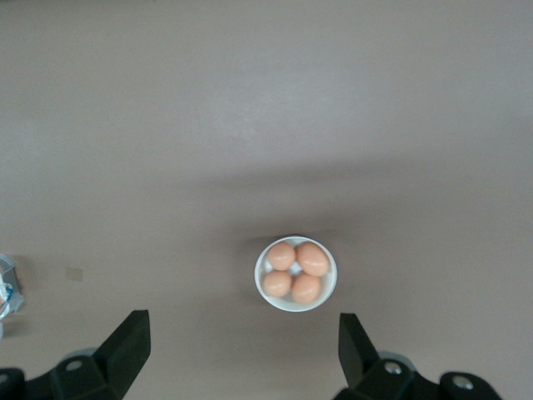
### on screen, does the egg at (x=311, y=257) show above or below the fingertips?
above

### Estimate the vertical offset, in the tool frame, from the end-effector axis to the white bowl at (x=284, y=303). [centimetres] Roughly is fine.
13 cm down

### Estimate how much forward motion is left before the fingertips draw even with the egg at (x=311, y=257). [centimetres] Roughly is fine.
31 cm

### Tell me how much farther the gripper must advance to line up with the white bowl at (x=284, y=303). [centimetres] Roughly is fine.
32 cm

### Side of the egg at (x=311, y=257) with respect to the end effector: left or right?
right

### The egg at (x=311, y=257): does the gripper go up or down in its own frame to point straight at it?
down

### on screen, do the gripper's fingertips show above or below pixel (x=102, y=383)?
above

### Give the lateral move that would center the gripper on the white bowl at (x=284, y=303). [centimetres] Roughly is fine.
4 cm right

